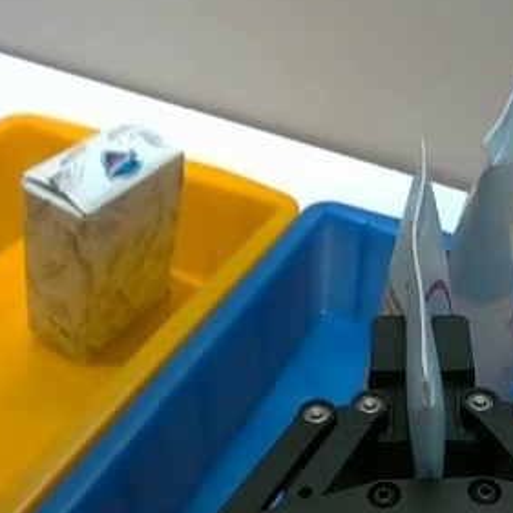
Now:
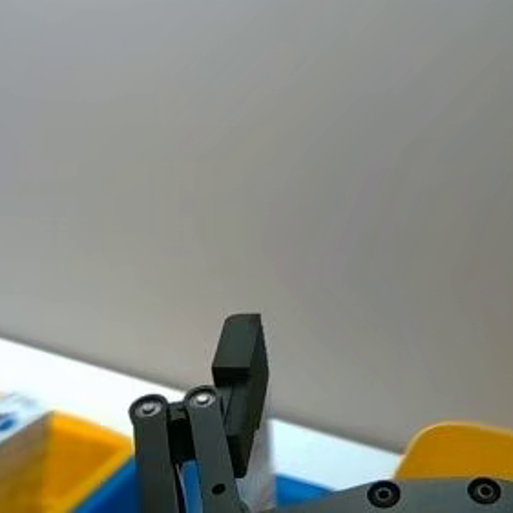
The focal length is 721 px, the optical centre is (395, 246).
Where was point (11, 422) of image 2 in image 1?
[134, 165]
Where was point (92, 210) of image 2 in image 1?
out of view
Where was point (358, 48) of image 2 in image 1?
out of view
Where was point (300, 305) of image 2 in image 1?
[485, 30]
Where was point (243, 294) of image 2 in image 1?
[405, 14]
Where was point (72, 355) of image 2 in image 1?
[169, 97]
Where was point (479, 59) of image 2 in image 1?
out of view
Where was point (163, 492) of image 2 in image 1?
on the gripper
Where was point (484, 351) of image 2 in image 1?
out of view
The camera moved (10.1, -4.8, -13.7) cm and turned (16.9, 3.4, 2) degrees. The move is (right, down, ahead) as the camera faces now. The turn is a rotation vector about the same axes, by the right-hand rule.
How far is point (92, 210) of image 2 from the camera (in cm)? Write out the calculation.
Same point in image 1: out of view, so can't triangulate
Depth by eye ≈ 60.4 cm
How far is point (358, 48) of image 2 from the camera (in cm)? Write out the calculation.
Same point in image 1: out of view, so can't triangulate
Depth by eye ≈ 49.0 cm
